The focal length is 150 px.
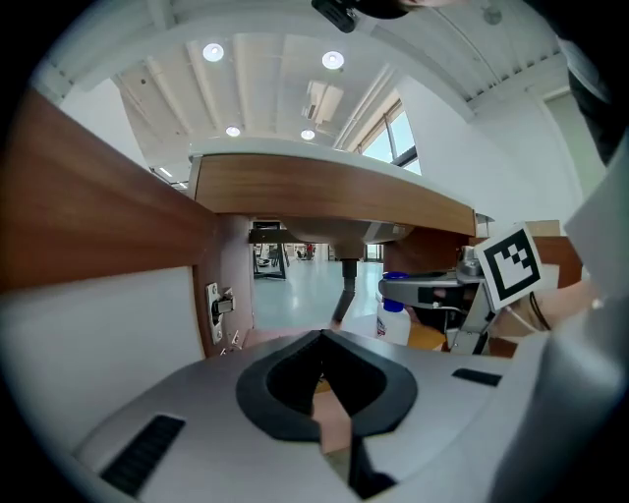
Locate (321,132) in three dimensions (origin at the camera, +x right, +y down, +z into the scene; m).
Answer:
(0.206, -4.762, 4.751)

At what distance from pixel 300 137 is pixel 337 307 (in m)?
7.63

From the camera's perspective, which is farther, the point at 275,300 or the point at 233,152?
the point at 275,300

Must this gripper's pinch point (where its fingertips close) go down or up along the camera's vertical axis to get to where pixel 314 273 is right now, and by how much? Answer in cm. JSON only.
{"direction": "down", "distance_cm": 24.9}

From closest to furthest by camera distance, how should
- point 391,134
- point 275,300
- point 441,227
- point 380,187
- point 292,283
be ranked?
point 380,187
point 441,227
point 275,300
point 292,283
point 391,134

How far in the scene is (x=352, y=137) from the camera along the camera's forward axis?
4461mm

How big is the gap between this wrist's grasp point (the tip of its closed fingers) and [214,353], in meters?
0.12

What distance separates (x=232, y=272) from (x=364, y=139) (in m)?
6.17

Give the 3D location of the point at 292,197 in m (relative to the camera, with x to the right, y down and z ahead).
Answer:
(-0.026, -0.062, 0.153)

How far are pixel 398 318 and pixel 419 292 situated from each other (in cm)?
5.6

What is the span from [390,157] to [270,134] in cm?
548.2

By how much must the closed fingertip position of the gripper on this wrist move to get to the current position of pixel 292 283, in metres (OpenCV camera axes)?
(-0.290, 0.274, 1.601)

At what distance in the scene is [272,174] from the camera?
147 mm

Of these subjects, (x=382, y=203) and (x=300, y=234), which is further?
(x=300, y=234)

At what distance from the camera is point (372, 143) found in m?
4.05

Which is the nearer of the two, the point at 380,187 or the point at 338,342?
the point at 338,342

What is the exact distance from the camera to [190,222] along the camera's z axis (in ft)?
0.30

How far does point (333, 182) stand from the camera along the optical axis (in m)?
0.17

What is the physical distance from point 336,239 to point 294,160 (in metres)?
0.20

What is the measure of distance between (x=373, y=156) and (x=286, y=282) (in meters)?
4.78

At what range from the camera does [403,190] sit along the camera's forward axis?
19.5 centimetres

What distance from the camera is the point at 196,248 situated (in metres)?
0.10

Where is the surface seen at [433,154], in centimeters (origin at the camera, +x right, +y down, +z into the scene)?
(207.9, -179.3, 192.1)

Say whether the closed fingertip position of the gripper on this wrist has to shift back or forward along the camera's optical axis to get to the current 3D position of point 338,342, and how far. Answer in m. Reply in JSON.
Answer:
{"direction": "back", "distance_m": 0.023}

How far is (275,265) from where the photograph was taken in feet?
11.55

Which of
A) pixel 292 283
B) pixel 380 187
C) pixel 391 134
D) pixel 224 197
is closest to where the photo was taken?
pixel 224 197

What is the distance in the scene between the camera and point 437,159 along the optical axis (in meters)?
1.88
